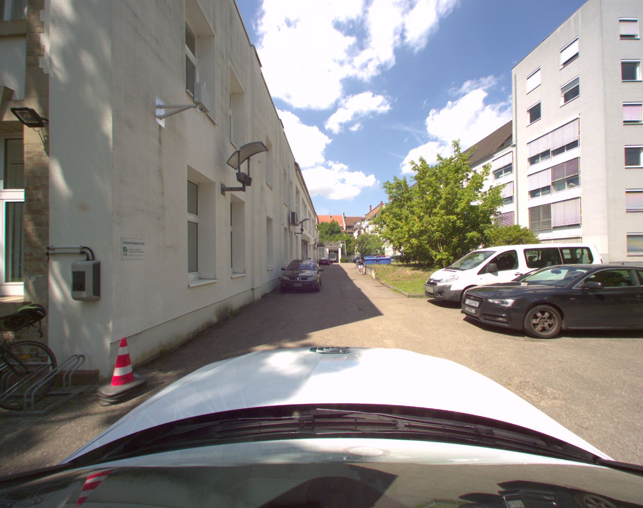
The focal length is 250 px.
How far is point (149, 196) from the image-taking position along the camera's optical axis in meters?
3.76

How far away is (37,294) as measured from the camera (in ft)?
10.8

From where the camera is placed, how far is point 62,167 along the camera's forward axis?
3188 mm

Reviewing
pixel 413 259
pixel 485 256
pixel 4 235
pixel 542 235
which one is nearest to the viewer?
pixel 4 235

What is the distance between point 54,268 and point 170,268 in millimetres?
1318

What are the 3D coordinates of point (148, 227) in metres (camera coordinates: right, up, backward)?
(-2.55, 0.39, -3.71)

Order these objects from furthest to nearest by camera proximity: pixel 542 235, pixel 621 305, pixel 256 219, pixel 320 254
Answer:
pixel 320 254 > pixel 542 235 > pixel 256 219 > pixel 621 305

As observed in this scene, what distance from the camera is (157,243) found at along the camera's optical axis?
392 centimetres

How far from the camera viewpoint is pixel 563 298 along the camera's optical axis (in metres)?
4.48

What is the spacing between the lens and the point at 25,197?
3.59 metres

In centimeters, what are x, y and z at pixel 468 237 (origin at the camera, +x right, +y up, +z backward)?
(825, 90, -1367)

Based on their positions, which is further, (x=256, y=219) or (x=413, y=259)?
(x=413, y=259)

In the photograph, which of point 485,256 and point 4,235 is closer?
point 4,235

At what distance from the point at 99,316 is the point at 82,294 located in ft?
1.09

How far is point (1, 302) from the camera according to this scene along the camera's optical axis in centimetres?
327

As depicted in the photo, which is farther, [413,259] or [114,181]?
[413,259]

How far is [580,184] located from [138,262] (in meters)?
27.8

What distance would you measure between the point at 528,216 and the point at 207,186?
28.5 m

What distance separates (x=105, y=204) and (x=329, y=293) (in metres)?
8.26

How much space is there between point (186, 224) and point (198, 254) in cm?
135

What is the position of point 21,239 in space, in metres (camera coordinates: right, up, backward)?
(-4.49, 0.22, -3.79)

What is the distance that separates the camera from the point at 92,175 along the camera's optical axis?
3174 millimetres

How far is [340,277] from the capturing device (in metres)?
18.9
